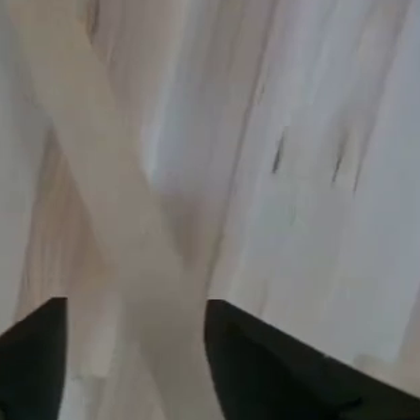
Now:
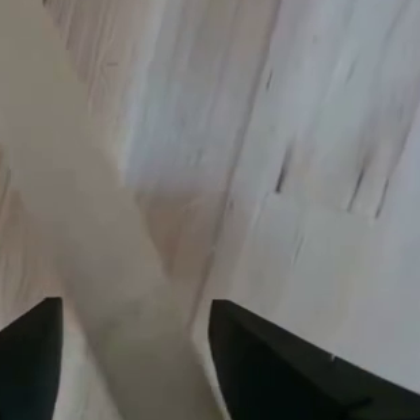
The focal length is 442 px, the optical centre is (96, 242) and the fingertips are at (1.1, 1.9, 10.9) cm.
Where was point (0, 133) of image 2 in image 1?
[60, 134]
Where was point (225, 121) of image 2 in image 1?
[231, 119]
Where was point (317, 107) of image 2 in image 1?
[303, 102]
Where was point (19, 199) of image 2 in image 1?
[74, 185]
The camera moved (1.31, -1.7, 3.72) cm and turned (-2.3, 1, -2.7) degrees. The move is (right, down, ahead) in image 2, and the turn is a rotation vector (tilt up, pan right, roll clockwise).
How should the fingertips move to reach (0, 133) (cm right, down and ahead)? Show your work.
Same point in image 1: (60, 134)
Lens distortion: small
Without the rotation = (60, 134) rotated by (2.3, -1, 2.7) degrees = (57, 113)
Parallax in x = 57 - 0 = 57 px
Pixels from centre = 57 - 96 = -39 px
Depth = (focal length * move right - pixels from centre * move ahead) / parallax = (442 * 1.31 - (-39) * 3.72) / 57 = (579.02 - (-145.08)) / 57 = 724.1 / 57 = 12.7 cm
Right of the camera = (x - centre x) * depth / focal length = (0 - 96) * 12.7 / 442 = -2.8 cm
Down from the camera = (y - centre y) * depth / focal length = (133 - 242) * 12.7 / 442 = -3.1 cm
From the fingertips = (right, down, depth) - fingertips = (-2.8, -3.1, 12.7) - (1.1, 1.9, 10.9) = (-3.9, -5.0, 1.8) cm
Is that point where the fingertips would close? no
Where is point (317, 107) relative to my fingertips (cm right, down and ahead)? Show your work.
Same point in image 1: (303, 102)
Lens distortion: small
Without the rotation = (303, 102) rotated by (2.3, -1, 2.7) degrees = (303, 93)
Parallax in x = 303 - 317 = -14 px
Pixels from centre = 303 - 96 = 207 px
Depth = (focal length * move right - pixels from centre * move ahead) / parallax = (442 * 1.31 - 207 * 3.72) / (-14) = (579.02 - 770.04) / (-14) = -191.02 / (-14) = 13.6 cm
Right of the camera = (x - centre x) * depth / focal length = (317 - 96) * 13.6 / 442 = 6.8 cm
Down from the camera = (y - centre y) * depth / focal length = (107 - 242) * 13.6 / 442 = -4.2 cm
From the fingertips = (right, down, depth) - fingertips = (6.8, -4.2, 13.6) - (1.1, 1.9, 10.9) = (5.7, -6.1, 2.7) cm
Is that point where the fingertips would close? no
